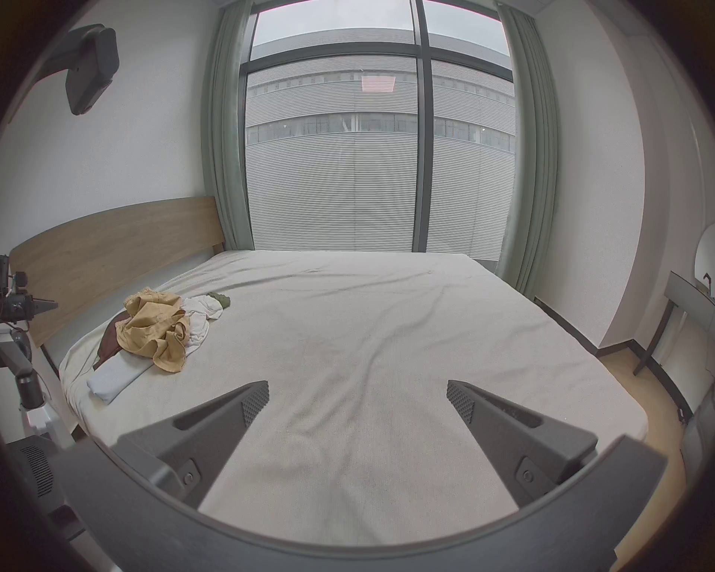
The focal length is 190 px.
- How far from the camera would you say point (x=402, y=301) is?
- About 69.4cm.
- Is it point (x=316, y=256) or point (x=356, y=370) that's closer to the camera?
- Point (x=356, y=370).
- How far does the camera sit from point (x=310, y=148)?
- About 124.1cm.
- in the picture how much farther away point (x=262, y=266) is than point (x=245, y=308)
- About 42.4cm.
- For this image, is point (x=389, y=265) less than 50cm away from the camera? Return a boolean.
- False
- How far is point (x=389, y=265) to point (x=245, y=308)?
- About 75.6cm.
